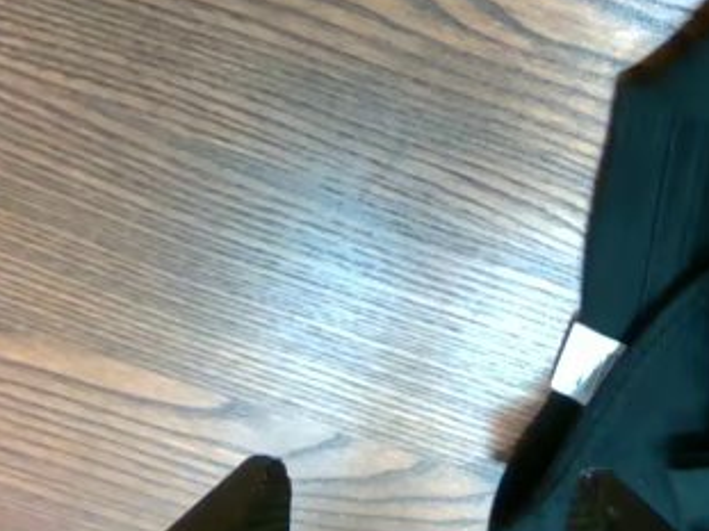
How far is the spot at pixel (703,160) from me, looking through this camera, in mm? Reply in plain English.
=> The distance between the lens and the spot at pixel (703,160) is 183 millimeters.
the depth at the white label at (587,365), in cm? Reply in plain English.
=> Seen from the camera, the white label at (587,365) lies at a depth of 22.3 centimeters.
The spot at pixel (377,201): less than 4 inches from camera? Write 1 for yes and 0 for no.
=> 0
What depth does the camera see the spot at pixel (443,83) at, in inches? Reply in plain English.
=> The spot at pixel (443,83) appears at a camera distance of 7.5 inches.
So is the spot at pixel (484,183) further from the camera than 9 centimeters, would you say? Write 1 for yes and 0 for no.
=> 1
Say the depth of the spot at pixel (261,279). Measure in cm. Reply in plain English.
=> The camera is separated from the spot at pixel (261,279) by 23.2 centimeters.
